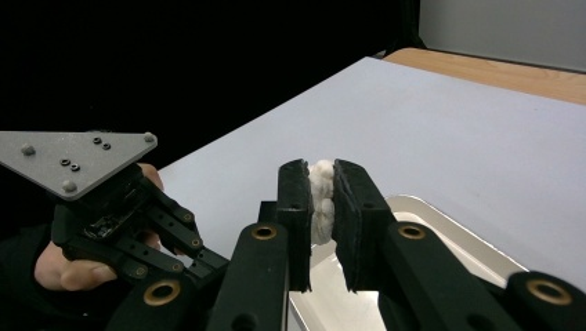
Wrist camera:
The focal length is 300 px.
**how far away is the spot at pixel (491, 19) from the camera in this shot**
The spot at pixel (491, 19) sits about 1.224 m away.

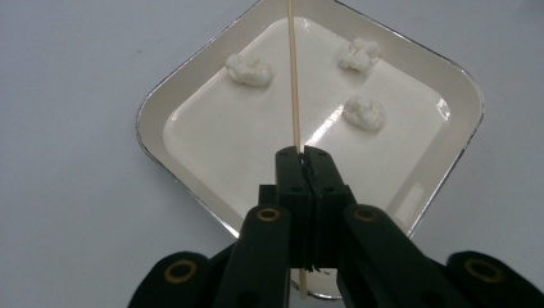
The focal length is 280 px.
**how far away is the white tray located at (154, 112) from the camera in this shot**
The white tray located at (154, 112) sits about 0.158 m away.

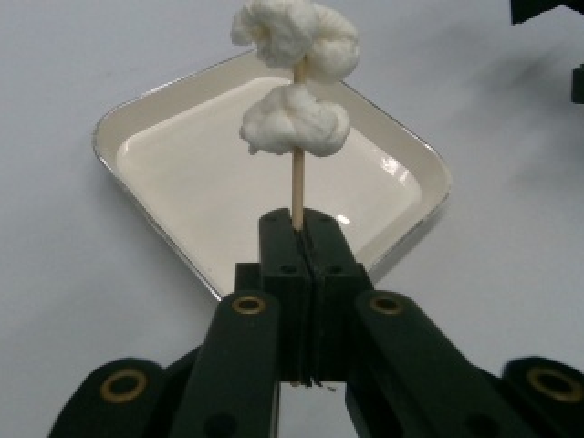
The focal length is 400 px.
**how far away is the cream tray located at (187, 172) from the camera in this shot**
The cream tray located at (187, 172) sits about 0.208 m away.

